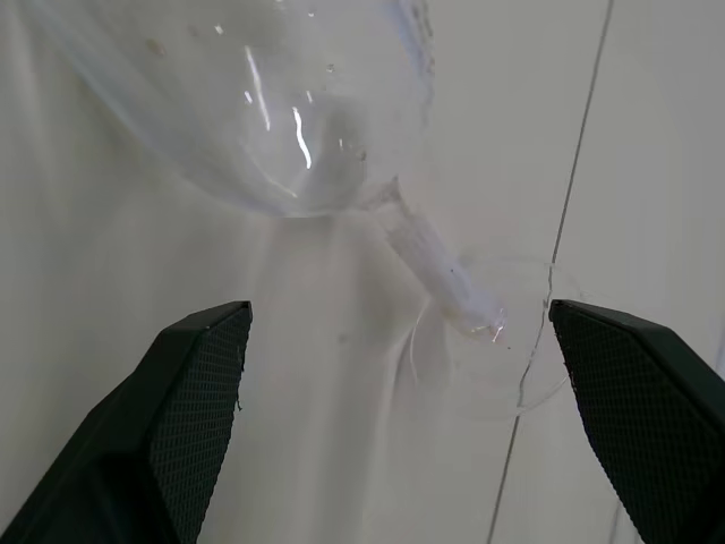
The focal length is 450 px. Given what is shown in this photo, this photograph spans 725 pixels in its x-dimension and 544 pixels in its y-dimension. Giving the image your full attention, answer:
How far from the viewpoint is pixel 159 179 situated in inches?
4.45

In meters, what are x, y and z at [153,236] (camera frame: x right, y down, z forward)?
(-0.052, -0.008, 0.114)

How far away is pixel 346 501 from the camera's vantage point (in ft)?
0.56

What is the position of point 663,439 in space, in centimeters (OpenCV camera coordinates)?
(4.5, 2.5, 6.6)

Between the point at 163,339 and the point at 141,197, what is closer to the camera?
the point at 163,339

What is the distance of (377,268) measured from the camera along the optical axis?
6.69 inches

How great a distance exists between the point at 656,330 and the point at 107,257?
11.7 centimetres

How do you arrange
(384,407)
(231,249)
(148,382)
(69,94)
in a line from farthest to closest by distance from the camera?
(384,407) > (231,249) > (69,94) > (148,382)

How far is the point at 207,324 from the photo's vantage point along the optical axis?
0.261 ft

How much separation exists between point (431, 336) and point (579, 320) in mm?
105

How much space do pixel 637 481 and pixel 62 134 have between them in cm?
13.4

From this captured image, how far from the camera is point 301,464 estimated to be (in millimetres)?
155

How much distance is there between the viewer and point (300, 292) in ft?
0.49

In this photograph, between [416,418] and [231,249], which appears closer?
[231,249]

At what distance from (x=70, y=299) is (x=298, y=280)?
64 mm

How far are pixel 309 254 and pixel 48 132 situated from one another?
7.7cm

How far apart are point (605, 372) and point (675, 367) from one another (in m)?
0.01

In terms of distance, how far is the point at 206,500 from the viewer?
7.4 cm

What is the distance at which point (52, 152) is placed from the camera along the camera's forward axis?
10.1 cm

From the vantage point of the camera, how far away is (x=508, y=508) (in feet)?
0.80

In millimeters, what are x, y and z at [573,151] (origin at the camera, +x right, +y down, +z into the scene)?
(121, -66, 251)

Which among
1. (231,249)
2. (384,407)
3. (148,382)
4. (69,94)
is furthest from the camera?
(384,407)

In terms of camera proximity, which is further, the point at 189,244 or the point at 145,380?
the point at 189,244
